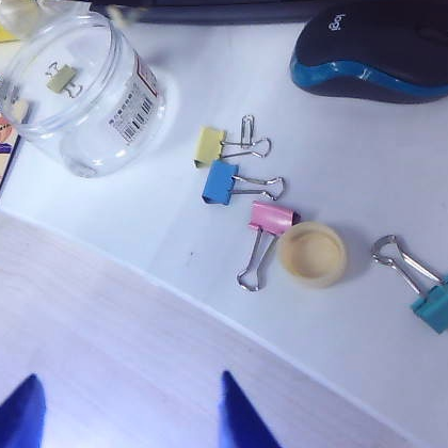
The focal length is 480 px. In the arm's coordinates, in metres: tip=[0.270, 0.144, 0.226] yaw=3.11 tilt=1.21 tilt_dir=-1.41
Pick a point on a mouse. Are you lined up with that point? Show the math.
Mouse: pixel (383, 50)
Going straight down, the gripper lands: below the picture
Offset right in the picture ≈ 0.070 m
Offset up in the picture ≈ 0.184 m
Picture right, in the arm's axes = (cos(yaw), sin(yaw)) = (cos(3.11), sin(3.11)) = (-1.000, 0.032)
Picture up, in the arm's axes = (-sin(yaw), cos(yaw)) = (-0.032, -1.000)
Move = offset right × picture right + offset up × picture up = 0.070 × (-1.000, 0.032) + 0.184 × (-0.032, -1.000) = (-0.076, -0.182) m
Goal = tip + move = (0.270, 0.144) + (-0.076, -0.182) = (0.194, -0.038) m
Length of the move = √((-0.076)² + (-0.182)²) = 0.197 m
Lined up (within 0.02 m)? 0.197 ≥ 0.02, so no
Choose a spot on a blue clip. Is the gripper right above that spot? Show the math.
Blue clip: pixel (222, 176)
Going straight down, the gripper lands: below the picture
Offset right in the picture ≈ -0.032 m
Offset up in the picture ≈ 0.153 m
Picture right, in the arm's axes = (cos(yaw), sin(yaw)) = (cos(3.11), sin(3.11)) = (-1.000, 0.032)
Picture up, in the arm's axes = (-sin(yaw), cos(yaw)) = (-0.032, -1.000)
Move = offset right × picture right + offset up × picture up = -0.032 × (-1.000, 0.032) + 0.153 × (-0.032, -1.000) = (0.027, -0.154) m
Goal = tip + move = (0.270, 0.144) + (0.027, -0.154) = (0.297, -0.010) m
Length of the move = √(0.027² + (-0.154)²) = 0.156 m
Lined up (within 0.02 m)? 0.156 ≥ 0.02, so no
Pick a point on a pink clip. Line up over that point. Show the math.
Pink clip: pixel (272, 219)
Going straight down, the gripper lands: below the picture
Offset right in the picture ≈ -0.005 m
Offset up in the picture ≈ 0.116 m
Picture right, in the arm's axes = (cos(yaw), sin(yaw)) = (cos(3.11), sin(3.11)) = (-1.000, 0.032)
Picture up, in the arm's axes = (-sin(yaw), cos(yaw)) = (-0.032, -1.000)
Move = offset right × picture right + offset up × picture up = -0.005 × (-1.000, 0.032) + 0.116 × (-0.032, -1.000) = (0.001, -0.116) m
Goal = tip + move = (0.270, 0.144) + (0.001, -0.116) = (0.271, 0.028) m
Length of the move = √(0.001² + (-0.116)²) = 0.116 m
Lined up before the move (within 0.02 m)? 0.116 ≥ 0.02, so no
